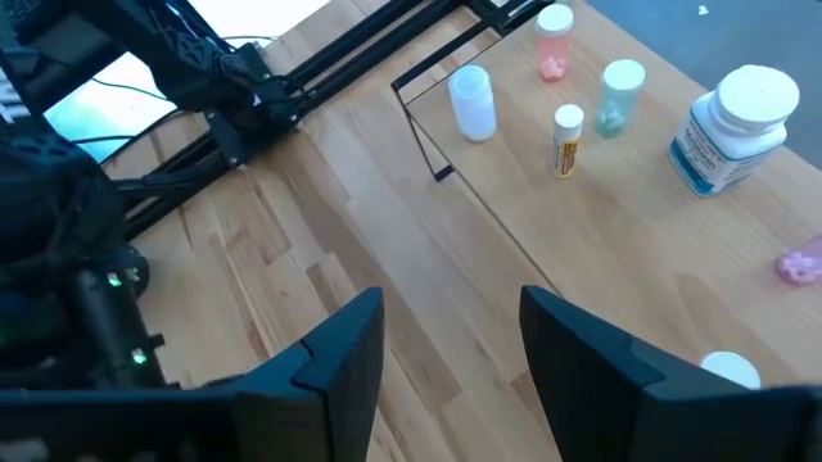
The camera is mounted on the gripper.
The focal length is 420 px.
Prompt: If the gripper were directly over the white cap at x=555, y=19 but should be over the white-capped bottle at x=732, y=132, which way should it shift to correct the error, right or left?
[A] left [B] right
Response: B

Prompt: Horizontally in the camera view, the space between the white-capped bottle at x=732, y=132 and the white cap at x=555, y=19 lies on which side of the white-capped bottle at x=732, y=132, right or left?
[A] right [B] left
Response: B

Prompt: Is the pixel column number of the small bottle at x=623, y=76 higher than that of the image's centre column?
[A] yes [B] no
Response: A

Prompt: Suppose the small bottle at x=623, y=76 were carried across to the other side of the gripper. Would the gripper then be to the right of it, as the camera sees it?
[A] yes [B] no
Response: A

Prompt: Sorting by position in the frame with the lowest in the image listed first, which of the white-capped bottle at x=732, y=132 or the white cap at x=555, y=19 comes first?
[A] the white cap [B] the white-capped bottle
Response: B

